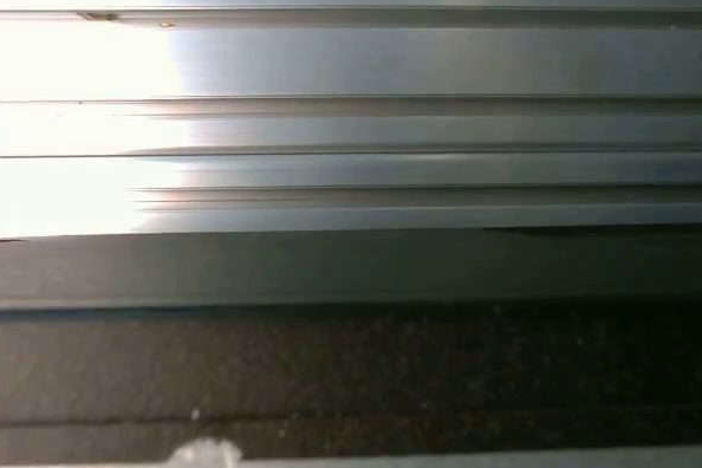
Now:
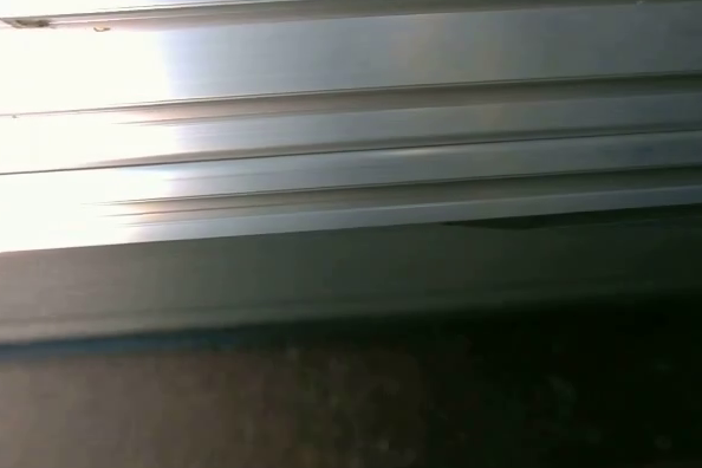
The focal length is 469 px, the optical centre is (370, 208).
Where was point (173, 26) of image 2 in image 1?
[227, 26]
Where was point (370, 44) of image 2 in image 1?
[409, 52]
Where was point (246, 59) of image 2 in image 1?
[292, 60]
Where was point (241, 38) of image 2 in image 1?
[290, 40]
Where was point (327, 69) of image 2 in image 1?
[368, 73]
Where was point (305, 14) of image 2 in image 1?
[351, 22]
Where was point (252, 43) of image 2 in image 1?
[299, 45]
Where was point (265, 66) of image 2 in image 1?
[309, 68]
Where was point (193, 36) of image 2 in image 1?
[244, 36]
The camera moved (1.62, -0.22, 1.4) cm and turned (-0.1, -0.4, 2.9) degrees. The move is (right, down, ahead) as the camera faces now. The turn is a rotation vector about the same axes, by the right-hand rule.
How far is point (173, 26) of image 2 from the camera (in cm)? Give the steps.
In image 1: (227, 26)
Lens distortion: small
Corrected for the turn = (227, 26) rotated by (0.1, 0.4, -2.9) degrees = (221, 33)
Parallax in x = 221 - 173 = 48 px
Pixels from centre = 221 - 370 = -149 px
Depth = (focal length × move right - pixels from centre × move ahead) / parallax = (469 × 1.62 - (-149) × 1.4) / 48 = (759.78 - (-208.6)) / 48 = 968.38 / 48 = 20.2 cm
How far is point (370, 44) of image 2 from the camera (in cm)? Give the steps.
In image 1: (409, 52)
Lens distortion: small
Corrected for the turn = (409, 52) rotated by (0.1, 0.4, -2.9) degrees = (404, 49)
Parallax in x = 404 - 370 = 34 px
Pixels from centre = 404 - 370 = 34 px
Depth = (focal length × move right - pixels from centre × move ahead) / parallax = (469 × 1.62 - 34 × 1.4) / 34 = (759.78 - 47.6) / 34 = 712.18 / 34 = 20.9 cm
